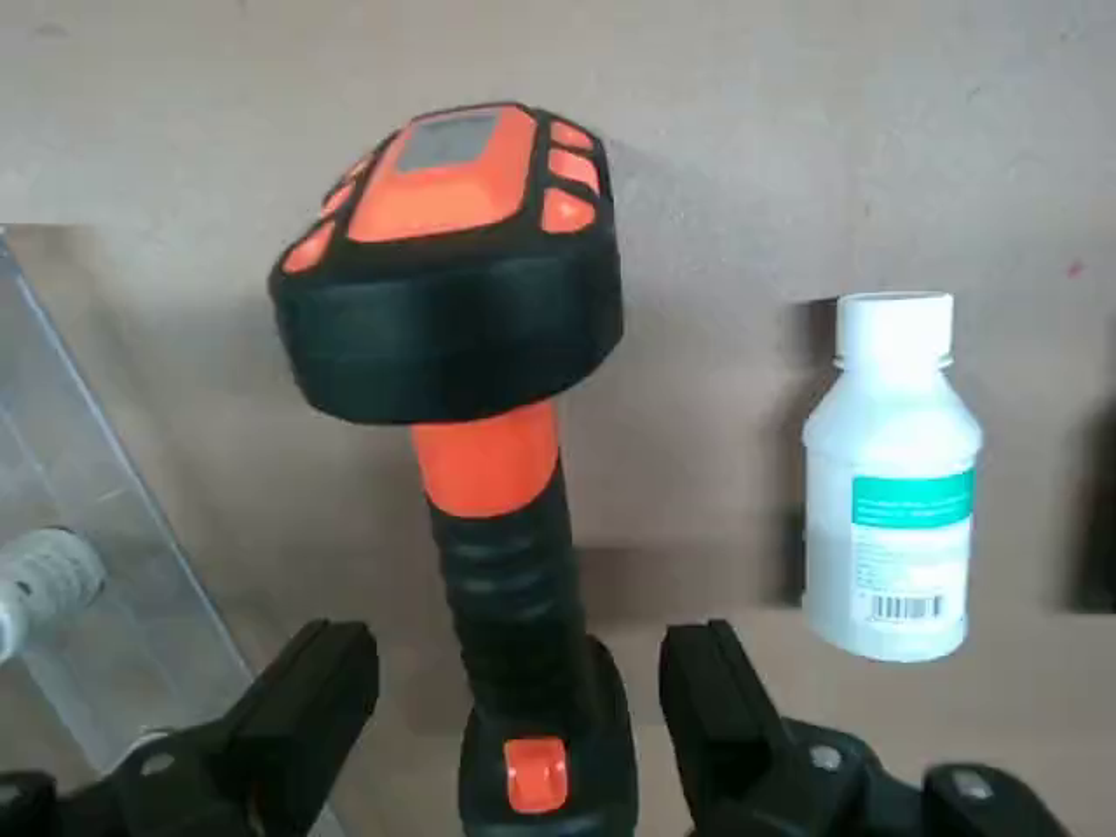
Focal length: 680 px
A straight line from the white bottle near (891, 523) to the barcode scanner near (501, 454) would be 4.3 inches long.
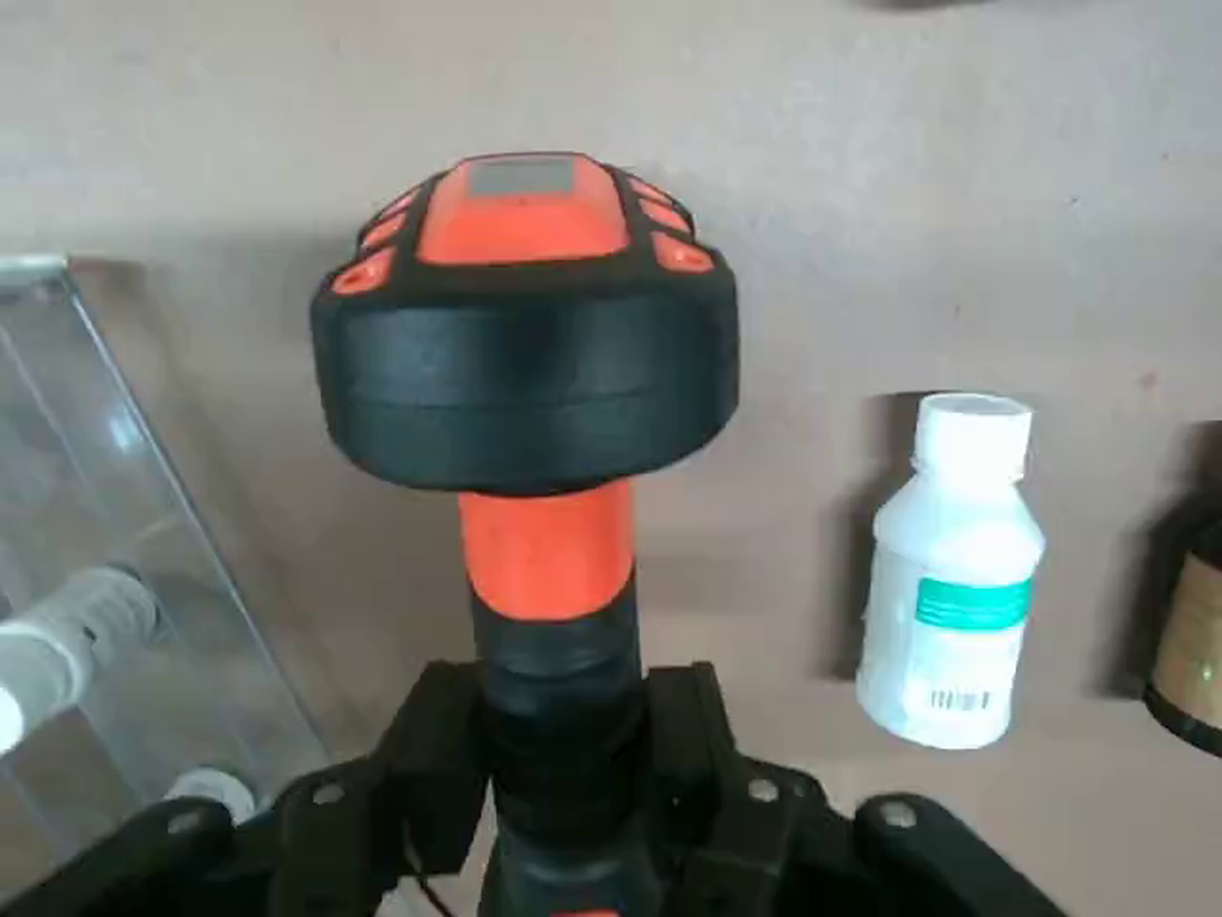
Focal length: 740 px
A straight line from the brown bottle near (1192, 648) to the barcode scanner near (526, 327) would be 9.8 inches long.
